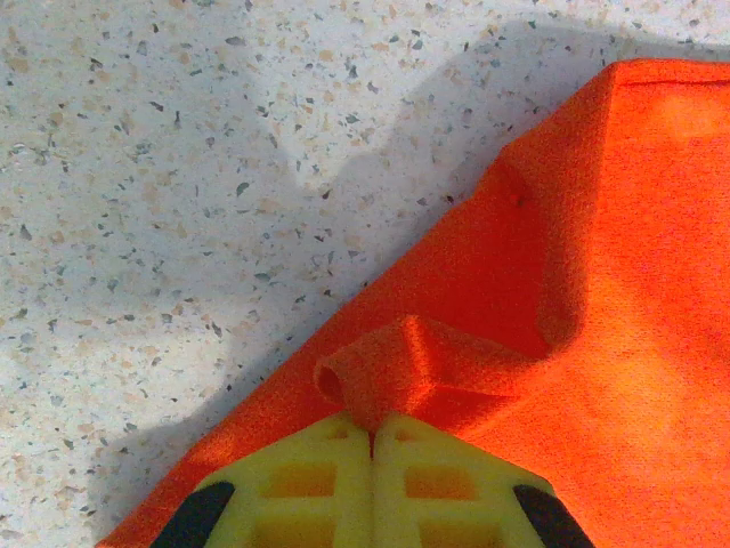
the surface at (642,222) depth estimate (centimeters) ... 13.8
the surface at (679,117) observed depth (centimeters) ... 13.5
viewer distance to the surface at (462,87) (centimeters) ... 13.1
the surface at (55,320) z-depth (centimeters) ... 12.0
